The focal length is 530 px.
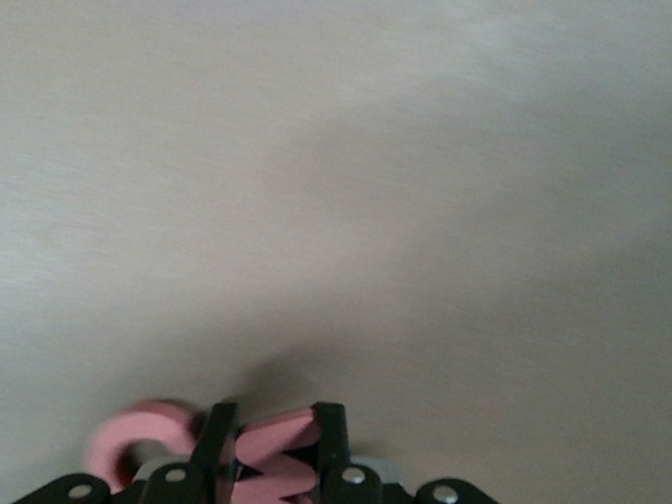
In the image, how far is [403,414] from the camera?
0.16 meters

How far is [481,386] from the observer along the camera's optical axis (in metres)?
0.16

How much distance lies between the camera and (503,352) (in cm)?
15.8

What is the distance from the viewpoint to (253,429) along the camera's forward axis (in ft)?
0.48

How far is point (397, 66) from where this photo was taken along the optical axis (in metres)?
0.15

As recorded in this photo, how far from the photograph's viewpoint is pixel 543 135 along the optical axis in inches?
5.96

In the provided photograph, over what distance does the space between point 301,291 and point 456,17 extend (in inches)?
3.43

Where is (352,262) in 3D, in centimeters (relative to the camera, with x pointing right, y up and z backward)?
(0.5, -0.3, -15.2)

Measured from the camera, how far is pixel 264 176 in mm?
148

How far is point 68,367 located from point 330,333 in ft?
0.25

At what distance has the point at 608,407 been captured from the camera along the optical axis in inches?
6.38

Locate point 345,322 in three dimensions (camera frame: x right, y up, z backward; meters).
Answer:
(0.003, -0.020, -0.154)

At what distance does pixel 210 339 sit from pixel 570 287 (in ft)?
0.35

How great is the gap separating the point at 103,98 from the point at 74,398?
87 mm

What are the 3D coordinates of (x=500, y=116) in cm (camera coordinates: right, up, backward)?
(4.6, 3.8, -15.0)

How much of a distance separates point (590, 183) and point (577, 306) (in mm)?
36

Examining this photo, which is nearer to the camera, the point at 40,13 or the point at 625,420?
the point at 40,13

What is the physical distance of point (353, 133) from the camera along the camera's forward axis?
148mm

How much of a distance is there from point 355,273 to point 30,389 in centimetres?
10.1

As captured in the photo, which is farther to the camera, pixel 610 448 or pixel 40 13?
pixel 610 448
